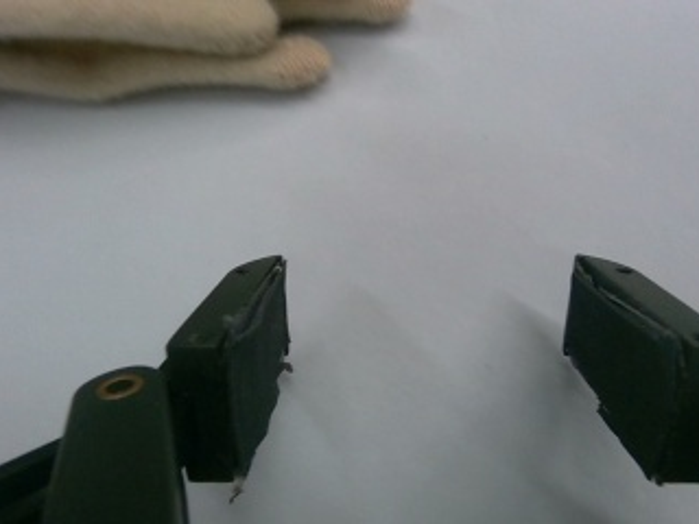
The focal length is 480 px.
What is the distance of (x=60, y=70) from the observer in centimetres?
15.5

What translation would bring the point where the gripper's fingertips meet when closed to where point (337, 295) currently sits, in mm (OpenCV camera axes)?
(-21, 2, 9)

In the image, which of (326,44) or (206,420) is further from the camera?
(326,44)

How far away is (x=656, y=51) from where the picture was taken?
0.158m

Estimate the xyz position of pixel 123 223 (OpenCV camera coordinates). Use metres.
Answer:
(-0.062, -0.011, 0.137)

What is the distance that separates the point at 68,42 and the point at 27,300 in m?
0.082

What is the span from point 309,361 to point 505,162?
0.265 ft

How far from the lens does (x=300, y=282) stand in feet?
0.405

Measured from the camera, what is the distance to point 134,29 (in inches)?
5.54

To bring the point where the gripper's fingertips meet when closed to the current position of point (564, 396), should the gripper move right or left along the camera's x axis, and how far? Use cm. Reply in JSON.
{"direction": "right", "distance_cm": 3.1}

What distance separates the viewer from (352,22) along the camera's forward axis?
17.5cm

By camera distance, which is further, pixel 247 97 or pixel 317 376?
pixel 247 97

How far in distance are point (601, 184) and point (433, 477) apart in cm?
9.3

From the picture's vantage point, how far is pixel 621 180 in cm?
13.2

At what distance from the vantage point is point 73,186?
14.5 centimetres

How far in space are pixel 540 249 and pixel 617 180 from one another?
35 millimetres

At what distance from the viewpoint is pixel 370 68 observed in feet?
0.533

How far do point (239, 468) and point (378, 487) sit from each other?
0.040 metres

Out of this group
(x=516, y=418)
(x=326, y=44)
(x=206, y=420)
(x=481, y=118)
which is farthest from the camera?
(x=326, y=44)

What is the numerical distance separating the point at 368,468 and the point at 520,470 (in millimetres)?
32

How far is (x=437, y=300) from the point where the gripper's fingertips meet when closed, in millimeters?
8

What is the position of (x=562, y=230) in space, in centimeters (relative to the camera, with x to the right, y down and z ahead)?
(5.8, -0.9, 12.5)

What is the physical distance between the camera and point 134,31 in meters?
0.141

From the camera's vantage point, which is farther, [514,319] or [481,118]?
[481,118]

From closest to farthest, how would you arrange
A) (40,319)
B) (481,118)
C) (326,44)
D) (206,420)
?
(206,420) < (40,319) < (481,118) < (326,44)

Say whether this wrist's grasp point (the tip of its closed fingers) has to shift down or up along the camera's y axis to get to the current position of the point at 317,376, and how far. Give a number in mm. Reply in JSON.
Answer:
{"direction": "down", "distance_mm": 20}

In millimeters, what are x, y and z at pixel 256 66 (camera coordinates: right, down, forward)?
(-29, -61, 151)
